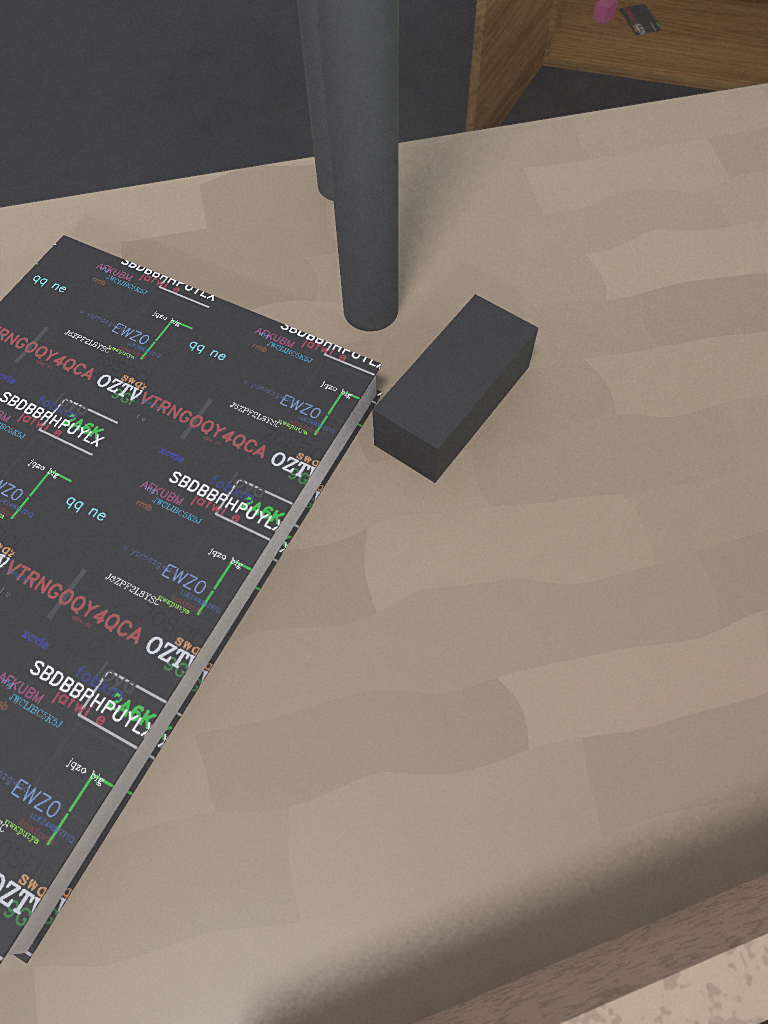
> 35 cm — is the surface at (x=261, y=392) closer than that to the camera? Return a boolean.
True
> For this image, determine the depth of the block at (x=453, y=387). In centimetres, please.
26.1 cm
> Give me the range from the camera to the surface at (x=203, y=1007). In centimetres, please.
20.1 cm
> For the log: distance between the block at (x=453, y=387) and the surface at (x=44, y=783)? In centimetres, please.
17.2 cm
